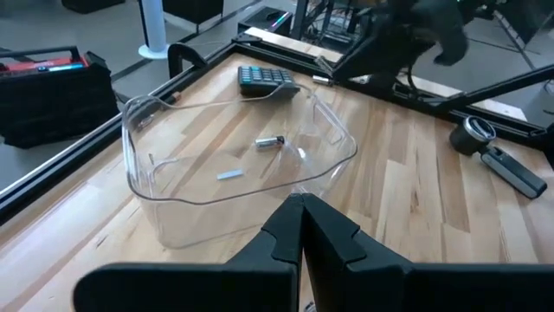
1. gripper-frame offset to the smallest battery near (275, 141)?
left by 1.7 centimetres, down by 8.3 centimetres, forward by 37.3 centimetres
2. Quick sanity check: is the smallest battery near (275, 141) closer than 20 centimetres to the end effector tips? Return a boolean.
false
